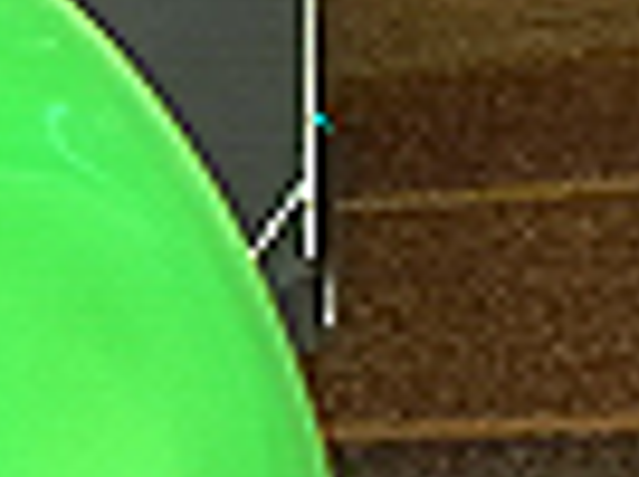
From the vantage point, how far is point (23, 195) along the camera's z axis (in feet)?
0.50

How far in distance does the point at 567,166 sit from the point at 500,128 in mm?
57

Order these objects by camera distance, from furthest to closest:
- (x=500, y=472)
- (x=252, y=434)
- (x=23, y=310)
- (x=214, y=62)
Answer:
(x=500, y=472)
(x=214, y=62)
(x=23, y=310)
(x=252, y=434)

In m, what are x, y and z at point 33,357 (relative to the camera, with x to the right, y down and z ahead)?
(-0.053, 0.023, 0.156)

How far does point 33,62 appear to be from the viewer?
0.13 m

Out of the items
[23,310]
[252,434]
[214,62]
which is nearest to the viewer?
[252,434]

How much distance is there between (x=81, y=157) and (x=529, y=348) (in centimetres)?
59.7

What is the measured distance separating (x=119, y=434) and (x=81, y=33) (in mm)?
72

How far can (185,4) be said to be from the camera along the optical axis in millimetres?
415

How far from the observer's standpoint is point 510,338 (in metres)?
0.70

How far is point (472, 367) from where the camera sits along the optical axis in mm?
696

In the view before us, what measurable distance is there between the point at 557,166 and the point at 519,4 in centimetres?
13.1

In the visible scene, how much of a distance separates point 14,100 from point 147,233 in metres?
0.03

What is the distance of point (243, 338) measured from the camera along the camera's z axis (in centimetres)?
12.6

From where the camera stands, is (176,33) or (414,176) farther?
(414,176)

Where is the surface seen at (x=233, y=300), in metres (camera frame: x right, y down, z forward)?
(-0.013, 0.009, 0.125)

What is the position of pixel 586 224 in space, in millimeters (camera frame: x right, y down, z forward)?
(197, -12, 704)

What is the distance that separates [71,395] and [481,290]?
22.41 inches

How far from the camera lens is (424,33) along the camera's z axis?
27.78 inches

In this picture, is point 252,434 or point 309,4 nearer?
point 252,434

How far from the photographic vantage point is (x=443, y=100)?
0.70 metres

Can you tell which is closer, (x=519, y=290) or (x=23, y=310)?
(x=23, y=310)

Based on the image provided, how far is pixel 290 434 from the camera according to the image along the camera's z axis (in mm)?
123
